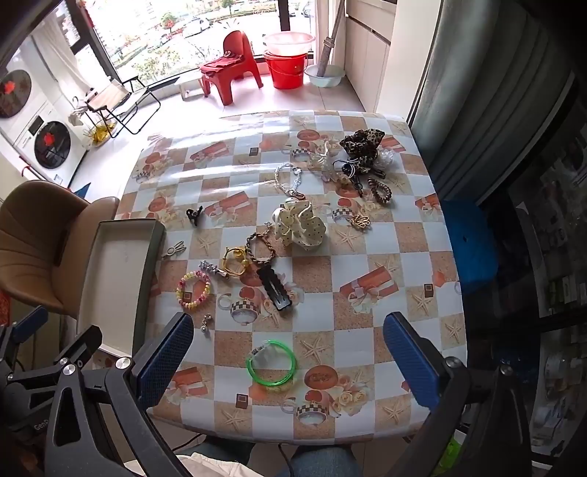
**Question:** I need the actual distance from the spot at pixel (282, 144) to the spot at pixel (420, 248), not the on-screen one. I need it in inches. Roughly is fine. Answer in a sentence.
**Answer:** From the spot at pixel (282, 144) to the spot at pixel (420, 248) it is 15 inches.

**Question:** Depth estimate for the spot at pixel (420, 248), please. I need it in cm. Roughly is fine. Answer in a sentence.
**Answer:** Seen from the camera, the spot at pixel (420, 248) lies at a depth of 38 centimetres.

